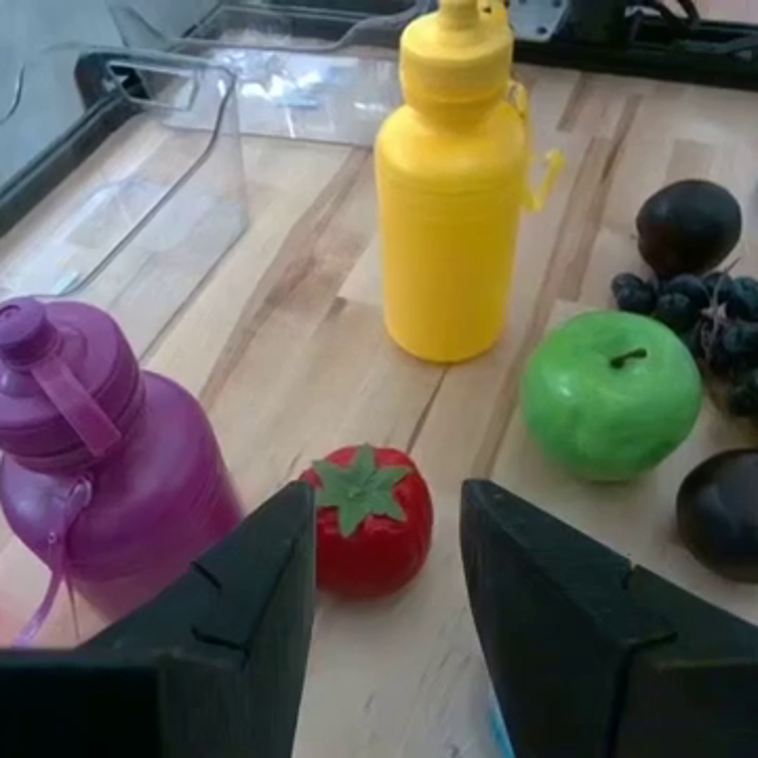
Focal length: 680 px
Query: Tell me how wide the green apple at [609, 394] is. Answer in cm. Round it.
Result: Roughly 8 cm.
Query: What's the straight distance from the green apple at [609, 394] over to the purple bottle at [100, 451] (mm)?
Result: It's about 219 mm.
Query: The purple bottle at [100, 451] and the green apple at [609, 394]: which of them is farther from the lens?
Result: Looks like the green apple.
